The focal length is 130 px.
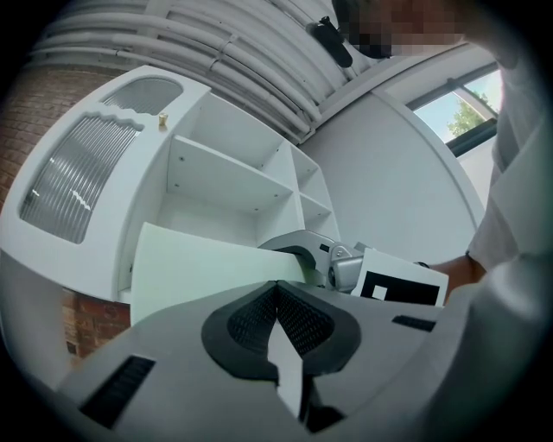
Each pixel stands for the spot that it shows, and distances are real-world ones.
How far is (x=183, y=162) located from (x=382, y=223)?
1.058 metres

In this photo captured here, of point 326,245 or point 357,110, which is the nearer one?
point 326,245

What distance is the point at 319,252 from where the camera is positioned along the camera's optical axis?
137 mm

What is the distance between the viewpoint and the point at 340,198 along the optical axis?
996mm

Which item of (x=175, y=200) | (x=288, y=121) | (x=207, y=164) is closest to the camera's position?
(x=207, y=164)

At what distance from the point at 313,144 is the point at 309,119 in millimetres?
284

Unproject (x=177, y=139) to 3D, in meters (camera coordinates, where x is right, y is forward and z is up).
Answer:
(-0.222, 0.225, 0.179)

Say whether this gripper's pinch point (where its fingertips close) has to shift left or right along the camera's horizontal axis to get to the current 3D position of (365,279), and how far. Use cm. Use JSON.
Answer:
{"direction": "right", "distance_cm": 5.8}

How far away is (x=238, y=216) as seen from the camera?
551mm

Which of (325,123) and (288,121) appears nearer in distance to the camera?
(288,121)

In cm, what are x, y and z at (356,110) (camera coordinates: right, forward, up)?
(82.8, 98.9, 112.9)

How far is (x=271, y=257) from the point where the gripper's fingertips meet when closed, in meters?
0.024

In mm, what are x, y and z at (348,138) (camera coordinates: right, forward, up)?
(683, 1029, 762)

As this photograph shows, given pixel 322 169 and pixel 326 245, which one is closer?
pixel 326 245

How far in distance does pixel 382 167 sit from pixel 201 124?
1.164 meters

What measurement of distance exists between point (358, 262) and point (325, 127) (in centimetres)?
167.2

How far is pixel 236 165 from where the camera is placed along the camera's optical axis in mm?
324

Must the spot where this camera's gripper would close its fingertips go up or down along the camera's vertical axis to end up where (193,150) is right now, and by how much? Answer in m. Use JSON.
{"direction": "up", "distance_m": 0.217}

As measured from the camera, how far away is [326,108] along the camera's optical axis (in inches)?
42.15

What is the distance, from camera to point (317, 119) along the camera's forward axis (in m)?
1.003

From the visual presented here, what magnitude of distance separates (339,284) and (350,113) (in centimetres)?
166.5

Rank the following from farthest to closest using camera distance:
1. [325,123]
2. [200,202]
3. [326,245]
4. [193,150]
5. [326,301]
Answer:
[325,123], [200,202], [193,150], [326,245], [326,301]

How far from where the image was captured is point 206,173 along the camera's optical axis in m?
0.338

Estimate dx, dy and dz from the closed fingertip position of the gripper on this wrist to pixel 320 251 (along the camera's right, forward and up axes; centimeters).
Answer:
(4.0, 2.7, 1.7)

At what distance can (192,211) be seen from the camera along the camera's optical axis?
424 millimetres

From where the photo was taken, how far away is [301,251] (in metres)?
0.151

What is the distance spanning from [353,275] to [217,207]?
0.512m
